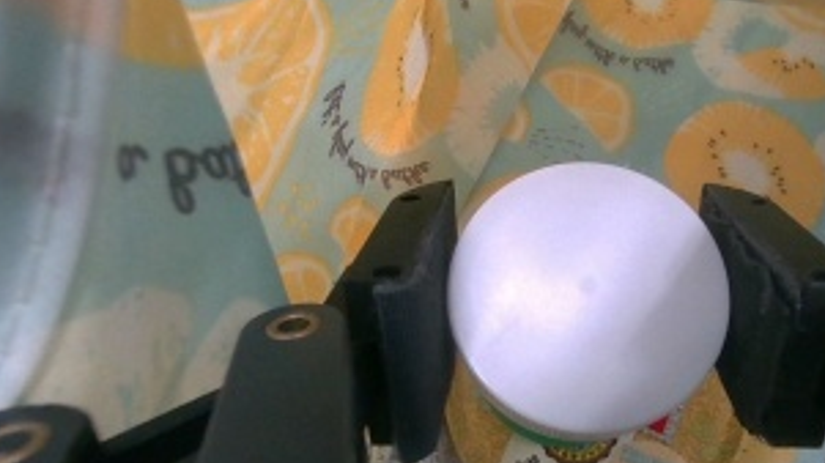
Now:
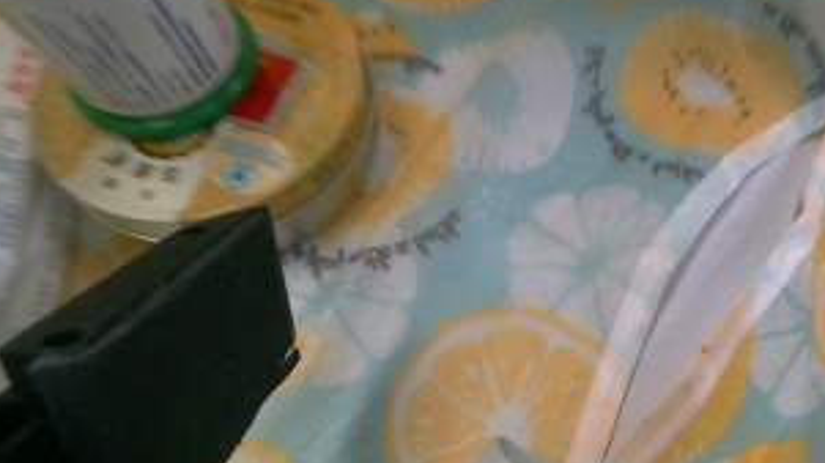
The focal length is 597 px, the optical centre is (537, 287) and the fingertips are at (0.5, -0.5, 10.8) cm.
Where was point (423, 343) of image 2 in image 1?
out of view
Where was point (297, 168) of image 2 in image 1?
out of view
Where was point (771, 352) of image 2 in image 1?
out of view
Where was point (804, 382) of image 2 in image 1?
out of view
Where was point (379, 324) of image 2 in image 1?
out of view
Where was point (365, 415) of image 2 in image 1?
out of view
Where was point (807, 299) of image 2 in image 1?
out of view
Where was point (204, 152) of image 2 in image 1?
[611, 462]
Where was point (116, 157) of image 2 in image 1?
out of view
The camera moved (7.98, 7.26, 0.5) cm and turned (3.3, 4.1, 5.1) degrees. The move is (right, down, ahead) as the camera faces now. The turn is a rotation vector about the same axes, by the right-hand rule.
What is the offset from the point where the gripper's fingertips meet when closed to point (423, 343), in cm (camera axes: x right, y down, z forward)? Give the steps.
Same point in image 1: out of view, so can't triangulate
Estimated depth ≈ 13.4 cm
Right of the camera = (x - centre x) × depth / focal length = (423 - 537) × 13.4 / 597 = -2.6 cm
Down from the camera = (y - centre y) × depth / focal length = (343 - 287) × 13.4 / 597 = 1.3 cm
From the fingertips = (right, down, depth) - fingertips = (-2.6, 1.3, 13.4) - (0.5, -0.5, 10.8) = (-3.1, 1.8, 2.6) cm
If I closed now, would that point be between the fingertips? no
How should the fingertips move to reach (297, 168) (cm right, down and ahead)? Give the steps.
Same point in image 1: out of view, so can't triangulate
Estimated depth ≈ 12.4 cm
Right of the camera = (x - centre x) × depth / focal length = (297 - 537) × 12.4 / 597 = -5.0 cm
Down from the camera = (y - centre y) × depth / focal length = (168 - 287) × 12.4 / 597 = -2.5 cm
From the fingertips = (right, down, depth) - fingertips = (-5.0, -2.5, 12.4) - (0.5, -0.5, 10.8) = (-5.5, -2.0, 1.6) cm
If I closed now, would that point be between the fingertips? no
